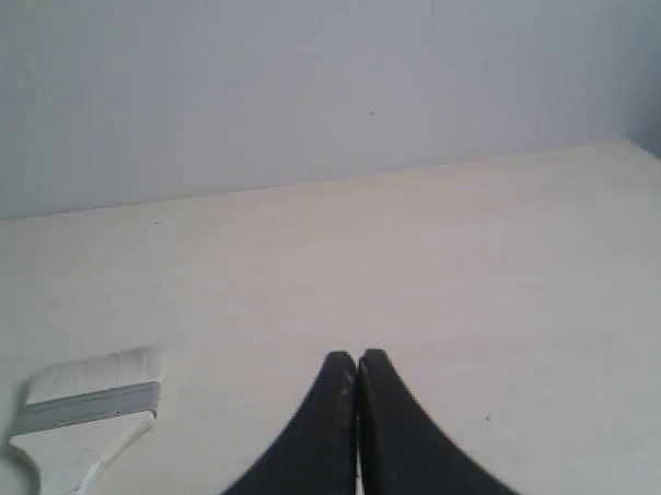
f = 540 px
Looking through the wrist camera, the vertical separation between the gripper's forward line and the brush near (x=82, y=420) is 0.180 m down.
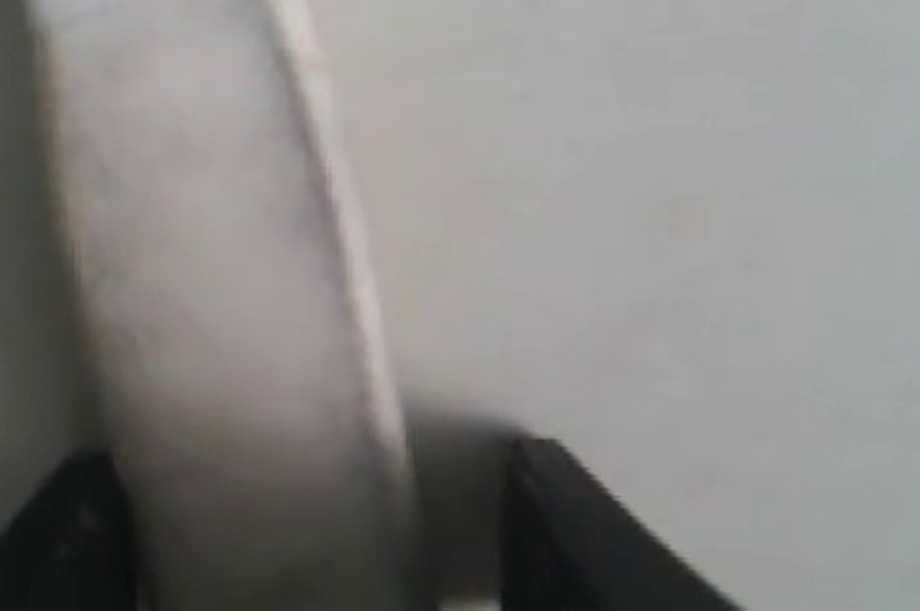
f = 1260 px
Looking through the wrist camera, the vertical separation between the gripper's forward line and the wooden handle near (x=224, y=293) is 0.031 m up.
